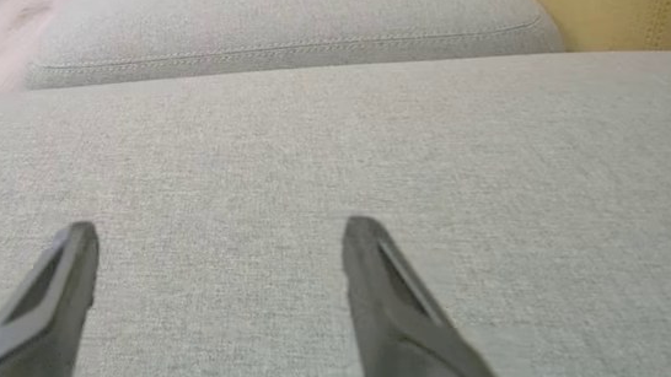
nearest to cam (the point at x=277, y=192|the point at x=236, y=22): point at x=277, y=192
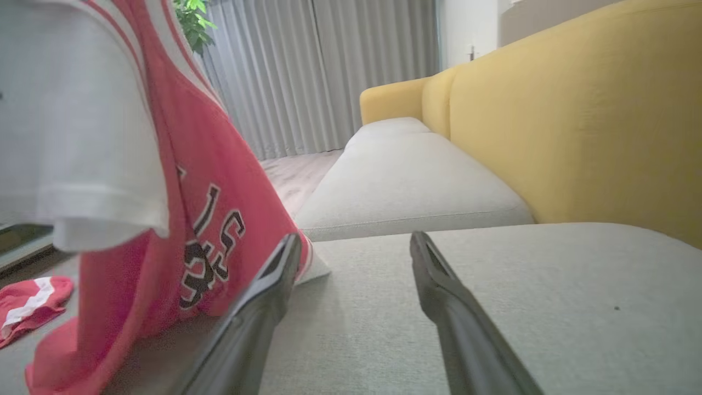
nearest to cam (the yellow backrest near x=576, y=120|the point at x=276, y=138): yellow backrest near x=576, y=120
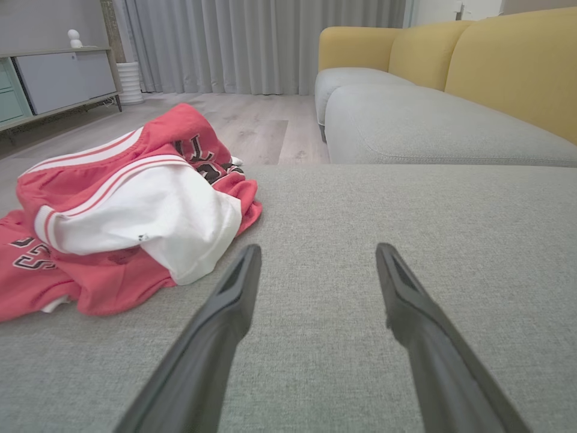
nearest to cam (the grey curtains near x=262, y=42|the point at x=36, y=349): point at x=36, y=349
